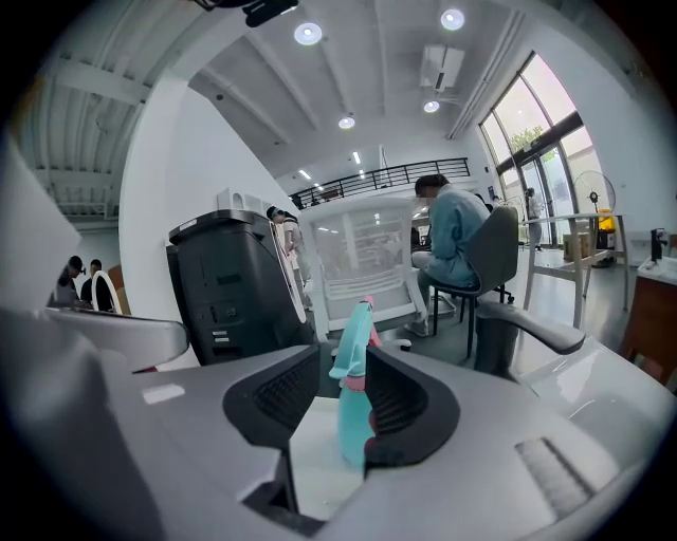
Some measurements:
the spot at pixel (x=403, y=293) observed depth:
66.9 cm
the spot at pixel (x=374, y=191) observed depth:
461.9 cm
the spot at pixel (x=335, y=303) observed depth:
65.3 cm
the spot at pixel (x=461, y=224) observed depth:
62.9 cm
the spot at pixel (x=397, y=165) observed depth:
474.9 cm
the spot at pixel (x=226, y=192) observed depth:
174.9 cm
